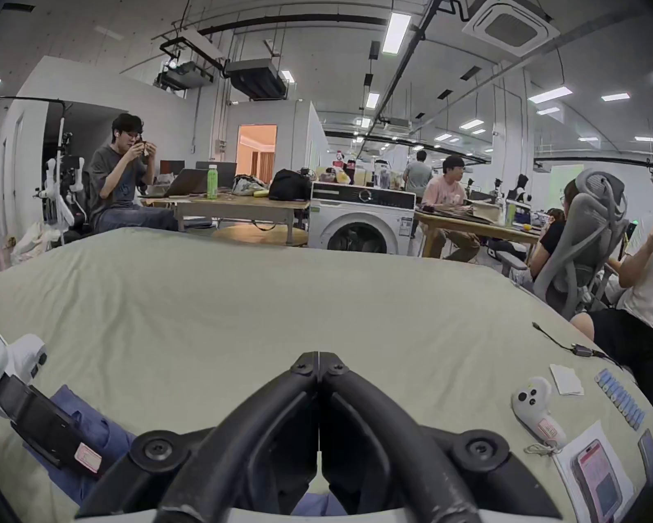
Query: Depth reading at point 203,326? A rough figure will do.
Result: around 39 centimeters
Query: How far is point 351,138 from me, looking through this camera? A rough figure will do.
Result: around 709 centimeters
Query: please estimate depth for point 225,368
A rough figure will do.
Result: around 30 centimeters
